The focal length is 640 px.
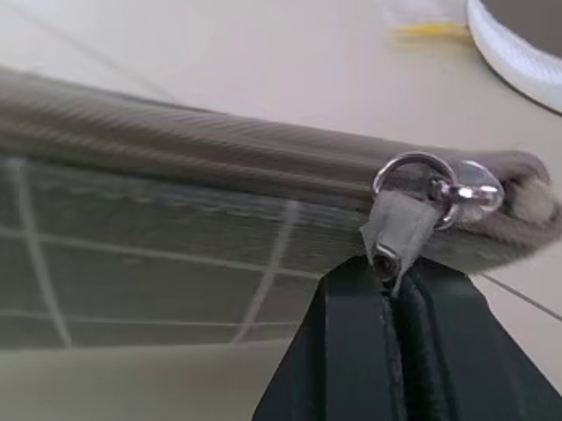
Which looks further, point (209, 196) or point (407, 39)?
point (407, 39)

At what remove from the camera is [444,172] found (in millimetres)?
84

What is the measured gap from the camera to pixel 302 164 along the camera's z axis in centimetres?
8.2

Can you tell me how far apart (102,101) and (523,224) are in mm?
61

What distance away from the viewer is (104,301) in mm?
104

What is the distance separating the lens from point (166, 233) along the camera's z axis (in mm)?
89

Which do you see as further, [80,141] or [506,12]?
[506,12]

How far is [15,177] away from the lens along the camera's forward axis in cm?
7.8

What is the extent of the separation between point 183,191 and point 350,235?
2.5cm

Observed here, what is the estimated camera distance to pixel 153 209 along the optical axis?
8.5 centimetres

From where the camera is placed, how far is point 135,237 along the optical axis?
0.089 m

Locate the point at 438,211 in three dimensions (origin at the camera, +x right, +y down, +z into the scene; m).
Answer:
(0.021, 0.000, 0.084)

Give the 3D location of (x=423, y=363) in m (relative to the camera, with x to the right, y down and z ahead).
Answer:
(0.015, 0.016, 0.066)

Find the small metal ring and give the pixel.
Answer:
(438,178)

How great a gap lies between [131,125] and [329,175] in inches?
1.00

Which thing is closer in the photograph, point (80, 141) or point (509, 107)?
point (80, 141)

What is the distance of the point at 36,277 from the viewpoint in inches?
3.76
